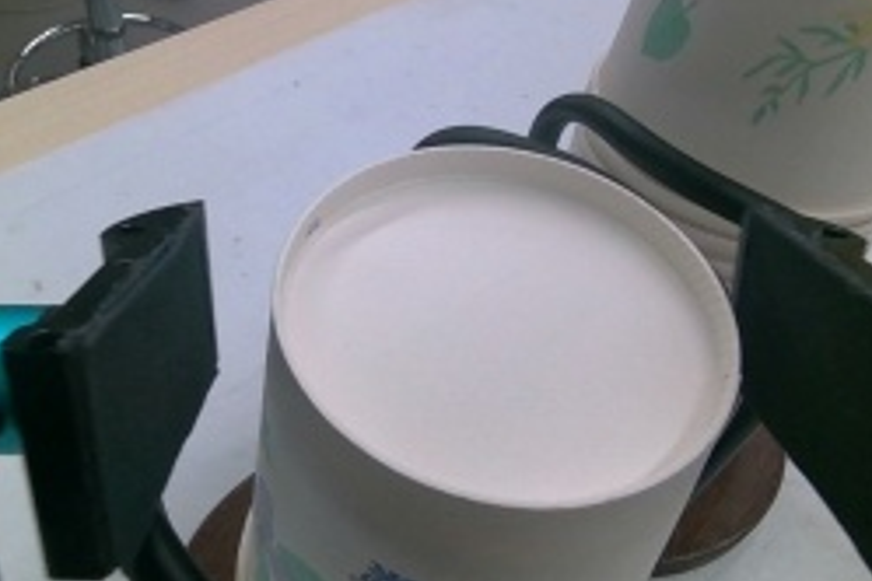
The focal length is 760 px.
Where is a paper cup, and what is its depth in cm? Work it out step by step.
Location: (502, 379)
Edge pixels: (269, 388), (710, 445)
Size in pixels = sqrt((710 - 269)^2 + (445 - 388)^2) = 445 px
Real size: about 5.2 cm
Distance = focal length * real size / size in pixels = 760 * 5.2 / 445 = 8.9 cm
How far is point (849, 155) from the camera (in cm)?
14.1
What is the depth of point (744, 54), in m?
0.135
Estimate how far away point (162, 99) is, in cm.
36.6
